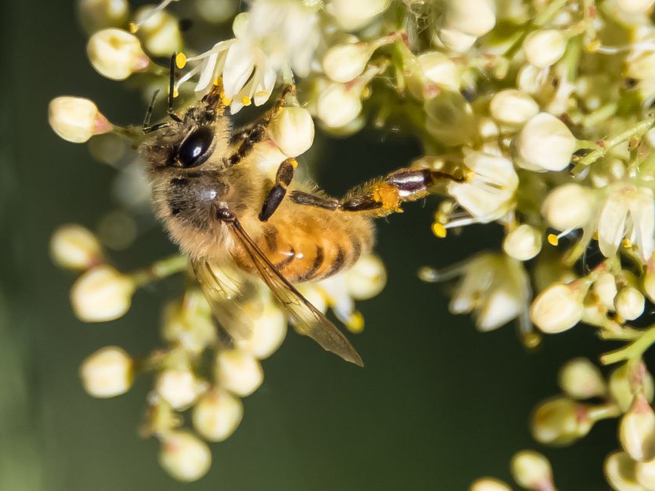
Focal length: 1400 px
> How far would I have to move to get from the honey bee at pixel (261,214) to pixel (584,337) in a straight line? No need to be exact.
Somewhere around 3 cm.
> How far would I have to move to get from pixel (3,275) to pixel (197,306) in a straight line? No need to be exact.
Somewhere around 1 cm.
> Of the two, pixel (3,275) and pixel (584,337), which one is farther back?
Pixel (584,337) is farther.
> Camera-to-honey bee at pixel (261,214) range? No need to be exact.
That's 6 cm.
